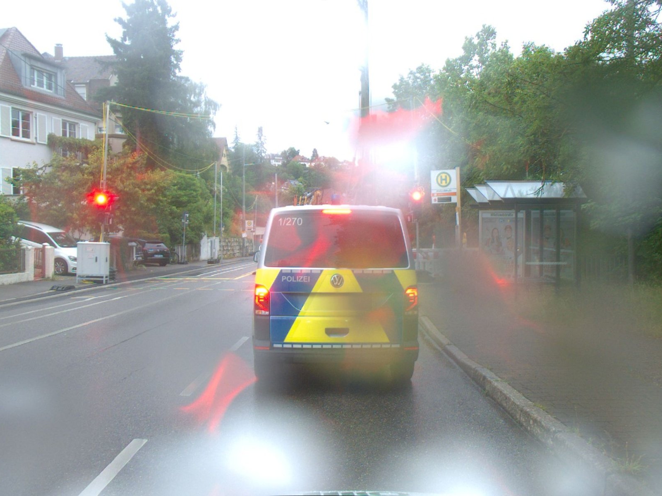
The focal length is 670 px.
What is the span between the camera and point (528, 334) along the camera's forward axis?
10.7 meters

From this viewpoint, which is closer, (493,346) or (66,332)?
(493,346)

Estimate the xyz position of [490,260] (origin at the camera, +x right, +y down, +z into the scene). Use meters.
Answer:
(4.56, 0.33, 19.19)

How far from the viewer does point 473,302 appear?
1588 centimetres

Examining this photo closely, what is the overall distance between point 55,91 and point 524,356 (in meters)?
36.4

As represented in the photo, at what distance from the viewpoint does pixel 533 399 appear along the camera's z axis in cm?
616

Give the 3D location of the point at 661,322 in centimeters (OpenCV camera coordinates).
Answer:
(540, 117, 1101)

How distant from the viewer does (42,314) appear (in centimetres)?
1390

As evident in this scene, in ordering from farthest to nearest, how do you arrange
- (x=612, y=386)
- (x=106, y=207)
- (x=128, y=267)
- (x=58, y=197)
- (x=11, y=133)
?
(x=11, y=133)
(x=128, y=267)
(x=58, y=197)
(x=106, y=207)
(x=612, y=386)

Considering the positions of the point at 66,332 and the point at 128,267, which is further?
the point at 128,267

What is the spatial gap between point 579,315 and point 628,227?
857 centimetres

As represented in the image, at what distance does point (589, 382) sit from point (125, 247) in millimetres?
26540

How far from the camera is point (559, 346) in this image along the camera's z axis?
9.46m

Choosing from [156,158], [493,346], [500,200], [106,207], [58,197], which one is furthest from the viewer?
[156,158]

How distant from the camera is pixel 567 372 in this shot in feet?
24.4

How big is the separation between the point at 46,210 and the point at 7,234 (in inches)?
346

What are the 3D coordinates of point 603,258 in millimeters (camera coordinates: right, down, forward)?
(9153, 320, 22625)

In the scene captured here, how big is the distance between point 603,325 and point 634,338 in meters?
1.02

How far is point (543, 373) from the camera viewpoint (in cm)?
739

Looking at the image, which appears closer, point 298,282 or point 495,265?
point 298,282

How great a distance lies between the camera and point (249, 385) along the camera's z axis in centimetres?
692

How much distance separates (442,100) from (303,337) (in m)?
29.2

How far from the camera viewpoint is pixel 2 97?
33.7 metres
